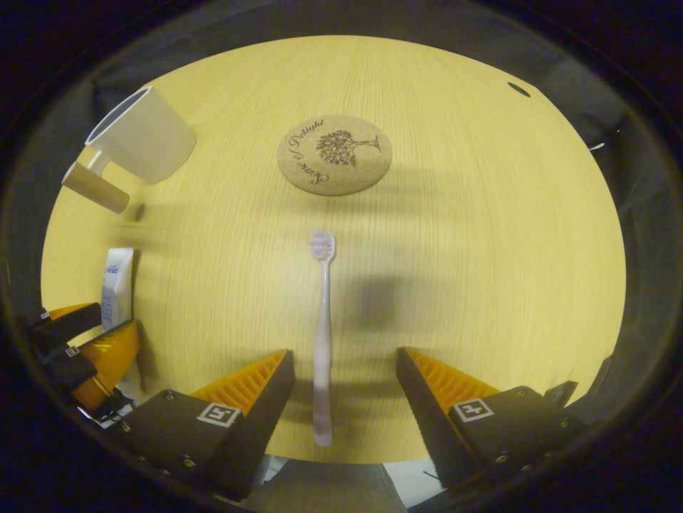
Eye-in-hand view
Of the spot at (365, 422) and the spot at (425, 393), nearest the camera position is the spot at (425, 393).
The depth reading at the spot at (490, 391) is 80 mm.
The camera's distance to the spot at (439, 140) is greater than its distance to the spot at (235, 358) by 29 mm.
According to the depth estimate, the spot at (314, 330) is 163 mm from the camera.
